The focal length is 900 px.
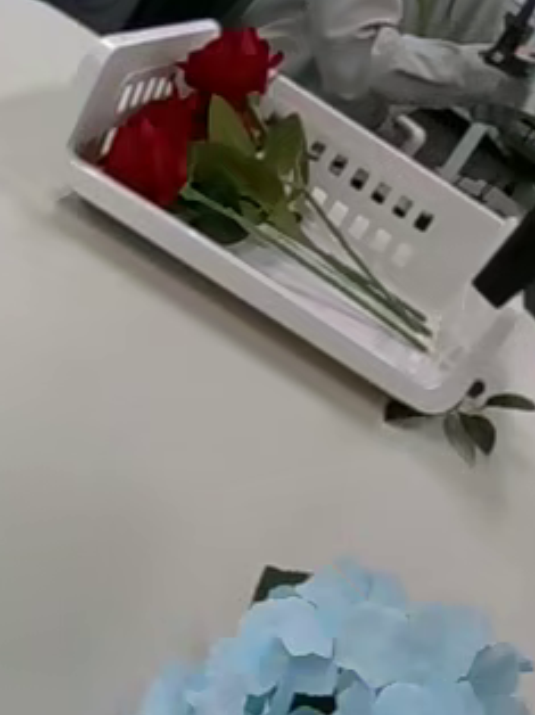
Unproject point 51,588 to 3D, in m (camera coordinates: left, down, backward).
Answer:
(0.095, 0.102, -0.408)

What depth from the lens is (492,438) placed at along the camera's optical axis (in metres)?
0.709

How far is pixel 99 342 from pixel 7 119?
0.284 metres

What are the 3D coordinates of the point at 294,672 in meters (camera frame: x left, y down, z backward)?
(-0.010, 0.111, -0.319)

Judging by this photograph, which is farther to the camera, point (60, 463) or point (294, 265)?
point (294, 265)

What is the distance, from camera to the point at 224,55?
28.47 inches

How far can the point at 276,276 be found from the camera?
0.738m

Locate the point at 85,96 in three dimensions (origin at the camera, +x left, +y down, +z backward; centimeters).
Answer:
(13.0, -18.8, -64.3)

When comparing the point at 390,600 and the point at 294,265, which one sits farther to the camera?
the point at 294,265

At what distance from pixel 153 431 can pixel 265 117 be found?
0.431 metres

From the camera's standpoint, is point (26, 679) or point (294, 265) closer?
point (26, 679)

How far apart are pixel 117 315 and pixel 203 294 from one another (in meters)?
0.098

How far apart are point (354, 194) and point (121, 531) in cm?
50.8

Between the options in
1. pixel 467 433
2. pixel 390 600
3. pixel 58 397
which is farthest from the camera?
pixel 467 433

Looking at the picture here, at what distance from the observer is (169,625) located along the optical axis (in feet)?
1.392

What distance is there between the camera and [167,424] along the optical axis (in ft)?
1.767

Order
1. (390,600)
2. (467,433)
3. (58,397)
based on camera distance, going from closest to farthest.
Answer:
1. (390,600)
2. (58,397)
3. (467,433)

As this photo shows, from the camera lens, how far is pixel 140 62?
0.704 meters

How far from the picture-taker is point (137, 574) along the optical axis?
438 mm

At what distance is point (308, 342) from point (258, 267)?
8.2 cm

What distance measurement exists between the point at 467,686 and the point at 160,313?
1.270 ft

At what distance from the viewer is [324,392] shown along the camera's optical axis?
65.7cm

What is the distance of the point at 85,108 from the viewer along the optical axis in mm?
649
